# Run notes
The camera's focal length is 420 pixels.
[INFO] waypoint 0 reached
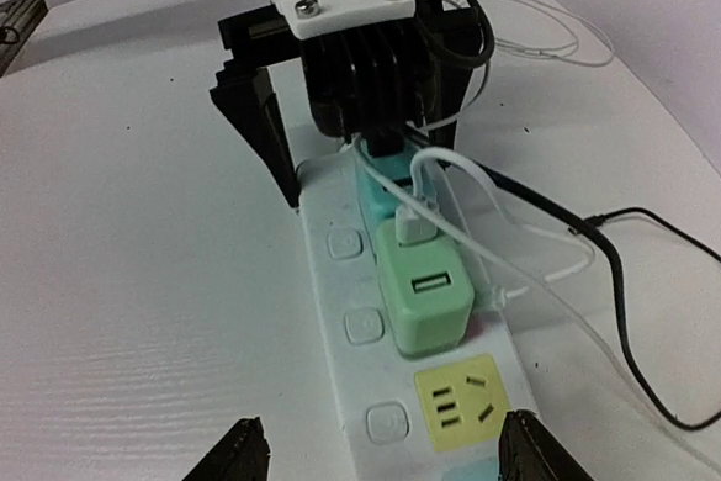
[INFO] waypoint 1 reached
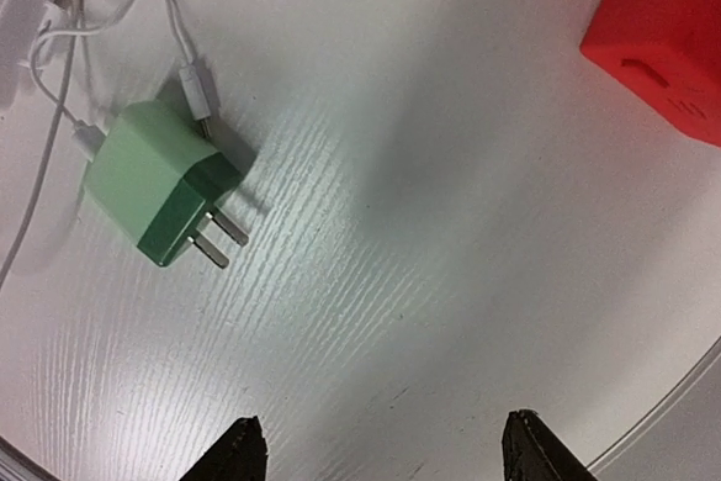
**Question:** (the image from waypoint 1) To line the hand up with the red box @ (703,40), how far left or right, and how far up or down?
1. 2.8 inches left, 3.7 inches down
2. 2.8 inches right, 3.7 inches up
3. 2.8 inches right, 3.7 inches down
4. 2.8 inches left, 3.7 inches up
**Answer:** 2

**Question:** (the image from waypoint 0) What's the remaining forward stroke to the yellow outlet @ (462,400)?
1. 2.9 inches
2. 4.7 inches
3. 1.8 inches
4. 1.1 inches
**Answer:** 3

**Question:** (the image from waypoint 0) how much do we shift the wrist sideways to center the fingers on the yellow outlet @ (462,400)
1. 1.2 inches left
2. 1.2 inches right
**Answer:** 2

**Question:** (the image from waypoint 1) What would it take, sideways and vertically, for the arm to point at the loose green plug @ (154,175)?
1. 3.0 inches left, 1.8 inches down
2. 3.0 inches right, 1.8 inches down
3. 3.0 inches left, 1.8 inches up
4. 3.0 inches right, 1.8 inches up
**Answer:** 3

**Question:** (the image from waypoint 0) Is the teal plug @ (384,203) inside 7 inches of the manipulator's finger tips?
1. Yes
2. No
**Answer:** 1

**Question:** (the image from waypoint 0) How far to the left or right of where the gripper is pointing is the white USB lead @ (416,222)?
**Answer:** 0.5 inches right

